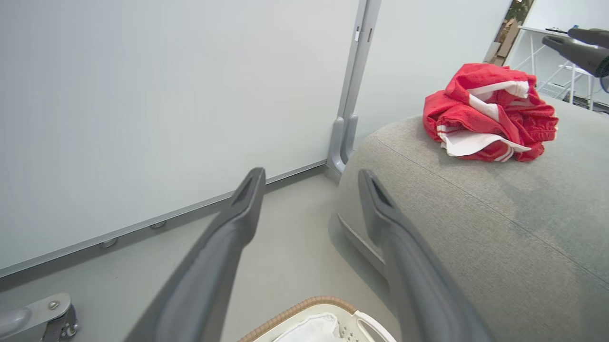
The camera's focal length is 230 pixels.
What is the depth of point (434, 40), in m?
0.816
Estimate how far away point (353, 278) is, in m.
0.550
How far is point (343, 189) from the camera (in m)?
0.530
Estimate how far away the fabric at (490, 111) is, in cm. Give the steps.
True size ≈ 15.5 cm
Edge pixels: (486, 160), (495, 65)
Size in pixels = √((495 - 486)² + (160 - 65)²) = 95 px
Distance = focal length × true size / size in pixels = 230 × 15.5 / 95 = 37.5 cm
